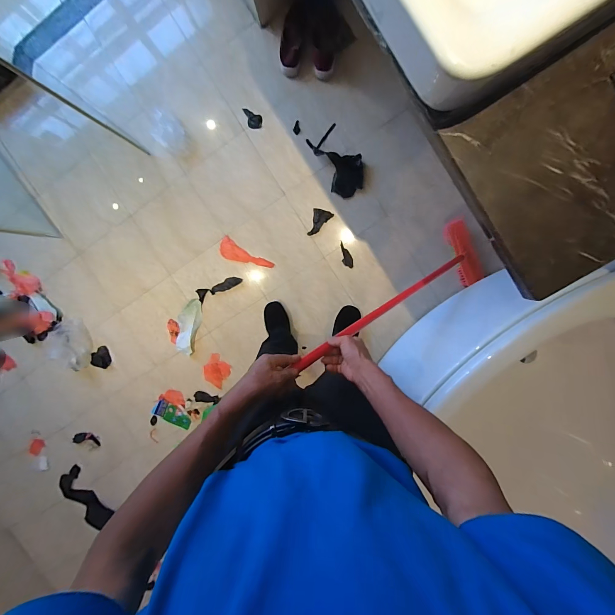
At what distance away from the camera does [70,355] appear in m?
1.260

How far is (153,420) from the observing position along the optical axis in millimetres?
1291

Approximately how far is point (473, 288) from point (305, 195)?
0.684 meters

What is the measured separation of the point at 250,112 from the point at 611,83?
101.6 centimetres

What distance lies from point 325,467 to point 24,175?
62.54 inches

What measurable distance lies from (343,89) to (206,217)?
0.684m

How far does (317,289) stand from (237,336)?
15.52 inches

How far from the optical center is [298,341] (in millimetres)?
1216

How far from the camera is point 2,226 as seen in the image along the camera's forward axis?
1157 mm

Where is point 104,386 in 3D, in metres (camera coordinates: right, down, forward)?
(-0.897, 0.347, 1.293)

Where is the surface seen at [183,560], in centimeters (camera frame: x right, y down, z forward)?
(-8.9, 18.1, 20.9)

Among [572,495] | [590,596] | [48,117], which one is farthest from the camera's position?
[48,117]

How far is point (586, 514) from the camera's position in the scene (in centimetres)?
101.6

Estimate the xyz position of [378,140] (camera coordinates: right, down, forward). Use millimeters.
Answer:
(254, -596, 1044)

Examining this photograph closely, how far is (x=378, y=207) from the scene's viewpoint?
1123mm

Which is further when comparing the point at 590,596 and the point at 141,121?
the point at 141,121

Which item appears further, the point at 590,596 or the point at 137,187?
the point at 137,187

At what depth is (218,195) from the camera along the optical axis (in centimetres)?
114.5

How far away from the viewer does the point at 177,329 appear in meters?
1.255

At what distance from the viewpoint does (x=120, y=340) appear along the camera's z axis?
126.5cm

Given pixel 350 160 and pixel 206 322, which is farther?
pixel 206 322

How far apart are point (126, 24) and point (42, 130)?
0.536m

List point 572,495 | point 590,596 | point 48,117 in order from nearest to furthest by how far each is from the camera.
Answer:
1. point 590,596
2. point 572,495
3. point 48,117
